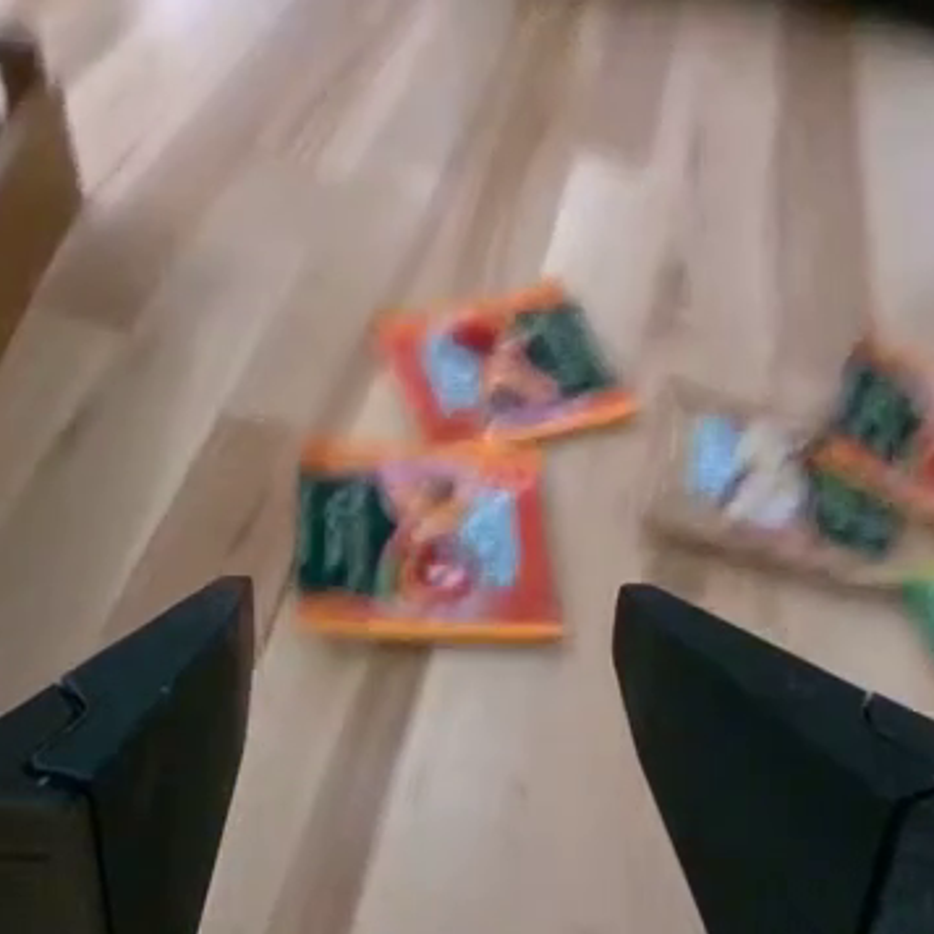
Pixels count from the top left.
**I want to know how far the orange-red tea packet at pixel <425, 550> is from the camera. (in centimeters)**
24.7 centimeters

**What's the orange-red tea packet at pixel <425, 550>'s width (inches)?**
2.9 inches

